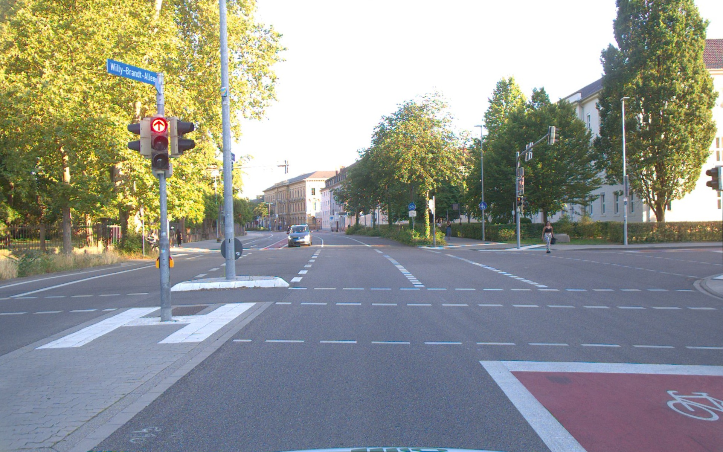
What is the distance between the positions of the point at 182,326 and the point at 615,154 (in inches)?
1510

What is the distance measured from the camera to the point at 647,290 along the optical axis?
14.7 meters

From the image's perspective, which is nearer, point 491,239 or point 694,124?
point 694,124

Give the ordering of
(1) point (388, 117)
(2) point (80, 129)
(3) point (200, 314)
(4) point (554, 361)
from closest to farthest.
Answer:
(4) point (554, 361)
(3) point (200, 314)
(2) point (80, 129)
(1) point (388, 117)

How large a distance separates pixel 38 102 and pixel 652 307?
22900 millimetres

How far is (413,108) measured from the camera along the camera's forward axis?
43.5 m

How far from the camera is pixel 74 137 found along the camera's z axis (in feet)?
87.0

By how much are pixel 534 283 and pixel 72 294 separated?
12.0 metres

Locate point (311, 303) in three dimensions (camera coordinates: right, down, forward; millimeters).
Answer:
(-1104, 1531, 12080)

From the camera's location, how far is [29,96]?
2309 cm

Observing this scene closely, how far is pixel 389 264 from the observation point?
23.8 metres

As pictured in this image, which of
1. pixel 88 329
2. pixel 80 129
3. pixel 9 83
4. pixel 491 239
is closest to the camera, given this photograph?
pixel 88 329

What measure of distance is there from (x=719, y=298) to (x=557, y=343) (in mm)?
7522

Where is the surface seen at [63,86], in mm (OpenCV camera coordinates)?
(-12199, -5181, 24406)

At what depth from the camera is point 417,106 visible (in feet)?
141

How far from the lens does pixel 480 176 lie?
172 ft

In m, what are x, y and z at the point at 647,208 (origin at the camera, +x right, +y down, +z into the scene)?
(24.06, -1.10, 52.20)

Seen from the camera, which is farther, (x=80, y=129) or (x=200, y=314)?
(x=80, y=129)

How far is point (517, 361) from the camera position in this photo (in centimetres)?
683

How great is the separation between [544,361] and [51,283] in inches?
683

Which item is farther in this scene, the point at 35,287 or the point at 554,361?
the point at 35,287

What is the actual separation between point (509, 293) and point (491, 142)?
35.7m

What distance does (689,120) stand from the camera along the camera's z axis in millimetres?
38618
